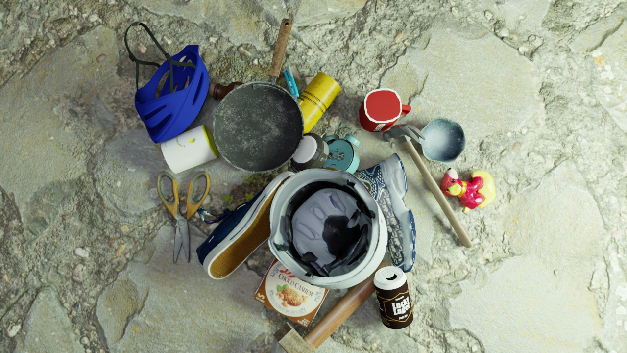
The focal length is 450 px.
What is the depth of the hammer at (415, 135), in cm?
103.4
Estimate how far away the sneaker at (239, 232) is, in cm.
102.7
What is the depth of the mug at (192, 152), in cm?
103.4
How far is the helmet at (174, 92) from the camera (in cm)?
98.4
